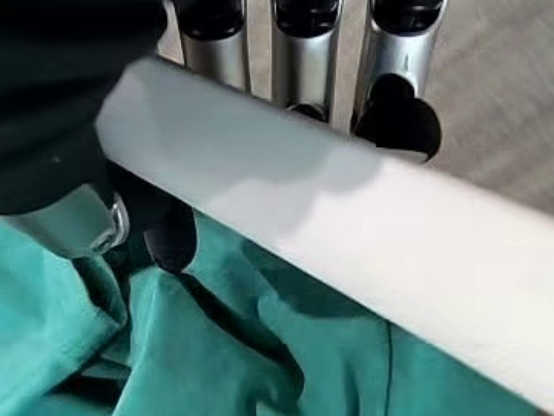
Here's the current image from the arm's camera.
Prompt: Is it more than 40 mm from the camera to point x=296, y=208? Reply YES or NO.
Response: YES

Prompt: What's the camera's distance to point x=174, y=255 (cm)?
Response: Relative to the camera, point x=174, y=255 sits at a depth of 13.0 cm.

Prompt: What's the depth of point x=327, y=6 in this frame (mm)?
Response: In camera coordinates, point x=327, y=6 has a depth of 105 mm.

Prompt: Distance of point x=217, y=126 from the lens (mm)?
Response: The distance between the lens and point x=217, y=126 is 94 mm.

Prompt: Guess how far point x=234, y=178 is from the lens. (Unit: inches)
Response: The distance between the lens and point x=234, y=178 is 3.6 in.

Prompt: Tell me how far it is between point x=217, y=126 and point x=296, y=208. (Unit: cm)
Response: Point x=217, y=126 and point x=296, y=208 sit about 2.3 cm from each other.

